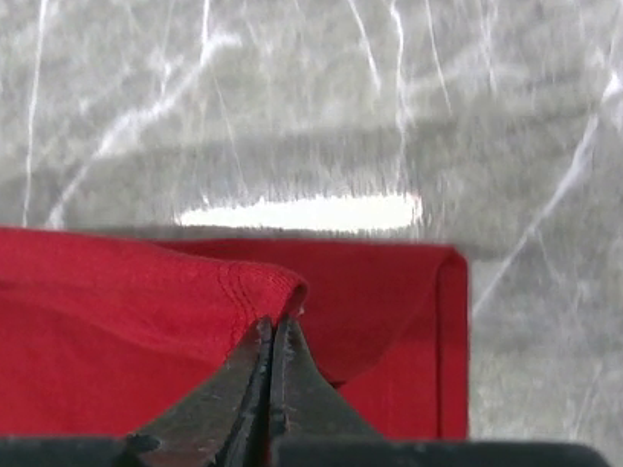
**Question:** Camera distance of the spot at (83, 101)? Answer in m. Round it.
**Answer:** 0.32 meters

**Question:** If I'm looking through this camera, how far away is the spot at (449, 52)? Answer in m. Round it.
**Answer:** 0.23 meters

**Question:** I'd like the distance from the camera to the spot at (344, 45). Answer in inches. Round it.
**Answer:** 10 inches

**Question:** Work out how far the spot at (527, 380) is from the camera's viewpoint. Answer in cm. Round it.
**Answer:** 22 centimeters

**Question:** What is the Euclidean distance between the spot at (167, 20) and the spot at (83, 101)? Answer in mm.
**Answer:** 68 millimeters

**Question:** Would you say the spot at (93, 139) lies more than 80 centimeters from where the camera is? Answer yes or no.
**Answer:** No

